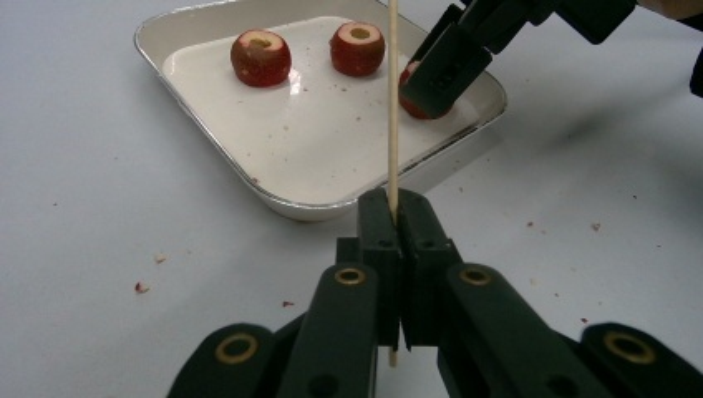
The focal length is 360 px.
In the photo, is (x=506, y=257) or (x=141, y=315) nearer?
(x=141, y=315)

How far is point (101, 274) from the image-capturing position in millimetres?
115

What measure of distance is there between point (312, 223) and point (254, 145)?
0.047m

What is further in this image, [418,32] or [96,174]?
[418,32]

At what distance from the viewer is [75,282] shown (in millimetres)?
112

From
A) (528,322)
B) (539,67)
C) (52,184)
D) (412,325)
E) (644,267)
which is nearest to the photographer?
(528,322)

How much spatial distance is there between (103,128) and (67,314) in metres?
0.083

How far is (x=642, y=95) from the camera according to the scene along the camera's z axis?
0.844 ft

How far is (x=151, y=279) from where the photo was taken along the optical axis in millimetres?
116

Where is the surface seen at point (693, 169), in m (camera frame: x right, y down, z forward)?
(0.200, -0.016, 0.207)

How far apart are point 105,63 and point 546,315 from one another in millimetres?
231

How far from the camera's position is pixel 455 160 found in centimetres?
17.8

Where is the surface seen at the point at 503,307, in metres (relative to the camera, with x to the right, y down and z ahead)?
(0.025, 0.018, 0.059)

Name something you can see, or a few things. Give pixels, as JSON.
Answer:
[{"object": "thin wooden skewer", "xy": [393, 100]}]

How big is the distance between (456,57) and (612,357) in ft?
0.426

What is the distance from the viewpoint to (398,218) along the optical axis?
0.091 meters

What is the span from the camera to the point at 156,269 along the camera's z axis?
0.119 metres

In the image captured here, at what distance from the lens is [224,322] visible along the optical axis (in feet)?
0.366
